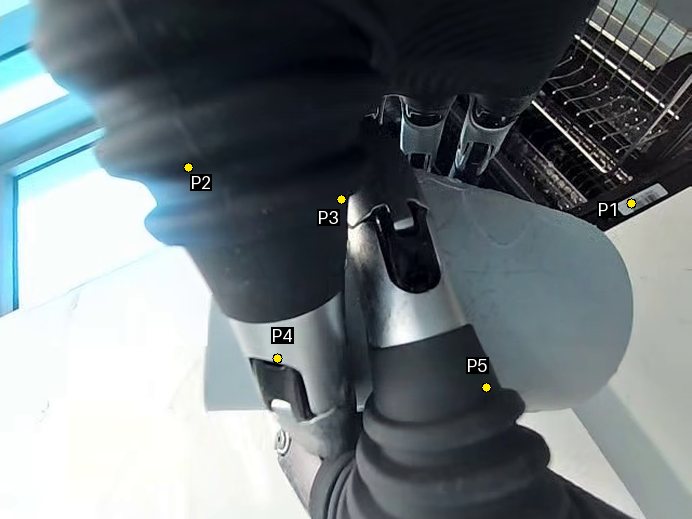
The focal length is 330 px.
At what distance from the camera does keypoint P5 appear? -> 7.2cm
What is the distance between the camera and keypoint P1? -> 38.3cm
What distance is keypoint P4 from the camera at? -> 7.2cm
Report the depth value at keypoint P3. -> 5.8cm
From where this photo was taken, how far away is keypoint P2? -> 4.9cm
